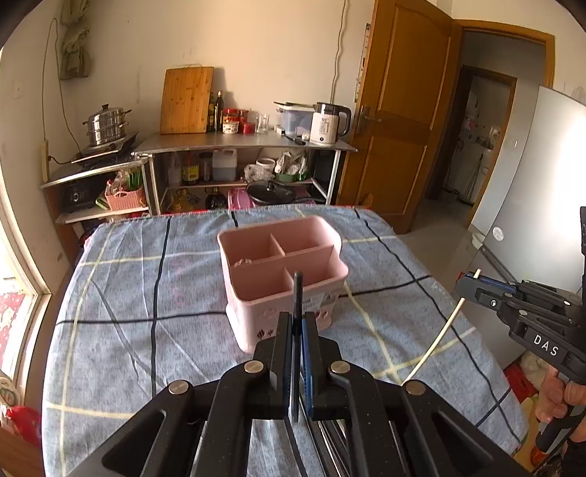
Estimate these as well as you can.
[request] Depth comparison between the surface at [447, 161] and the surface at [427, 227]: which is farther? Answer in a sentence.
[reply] Given the surface at [447, 161] and the surface at [427, 227], the farther one from the lens is the surface at [447, 161].
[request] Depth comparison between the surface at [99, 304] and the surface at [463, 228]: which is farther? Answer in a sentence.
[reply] Given the surface at [99, 304] and the surface at [463, 228], the farther one from the lens is the surface at [463, 228].
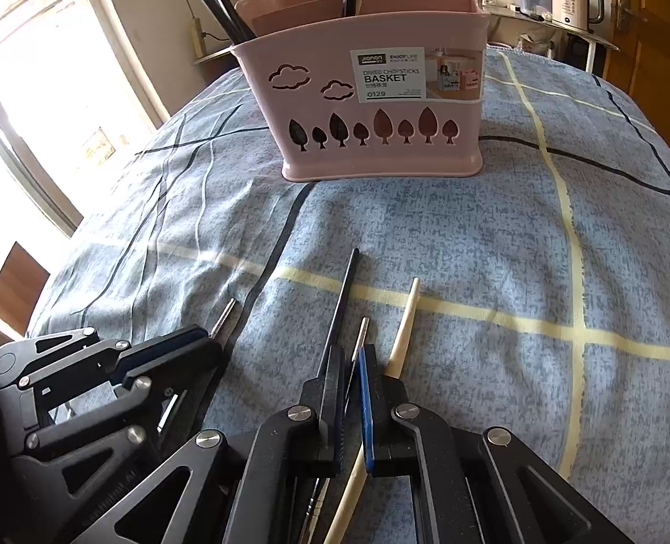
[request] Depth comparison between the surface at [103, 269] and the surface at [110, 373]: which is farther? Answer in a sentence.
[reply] Given the surface at [103, 269] and the surface at [110, 373], the farther one from the lens is the surface at [103, 269].
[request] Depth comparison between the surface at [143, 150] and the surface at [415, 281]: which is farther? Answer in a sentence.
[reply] Given the surface at [143, 150] and the surface at [415, 281], the farther one from the lens is the surface at [143, 150].
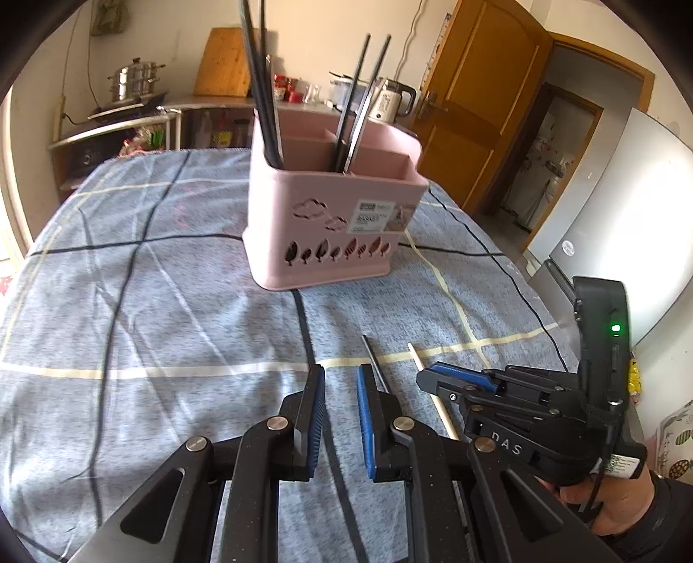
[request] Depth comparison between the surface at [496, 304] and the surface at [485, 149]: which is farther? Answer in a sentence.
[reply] Given the surface at [496, 304] and the surface at [485, 149], the farther one from the lens is the surface at [485, 149].
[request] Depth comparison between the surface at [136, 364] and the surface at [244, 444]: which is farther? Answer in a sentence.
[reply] Given the surface at [136, 364] and the surface at [244, 444], the farther one from the lens is the surface at [136, 364].
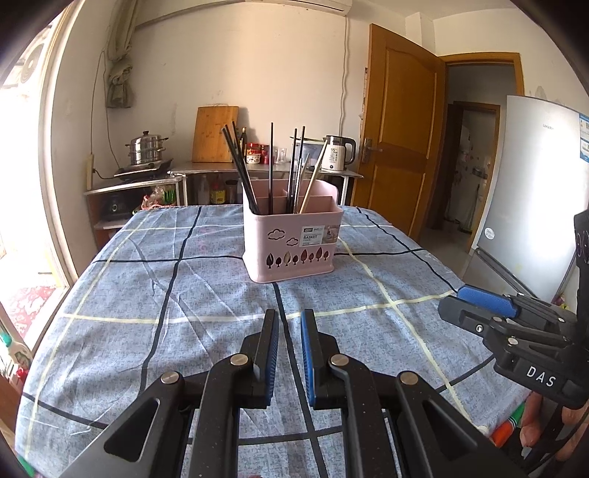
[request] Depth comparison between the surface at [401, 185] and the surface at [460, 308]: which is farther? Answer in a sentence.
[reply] Given the surface at [401, 185] and the surface at [460, 308], the farther one from the lens is the surface at [401, 185].
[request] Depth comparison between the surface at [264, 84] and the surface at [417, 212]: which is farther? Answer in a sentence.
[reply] Given the surface at [264, 84] and the surface at [417, 212], the farther one from the lens is the surface at [417, 212].
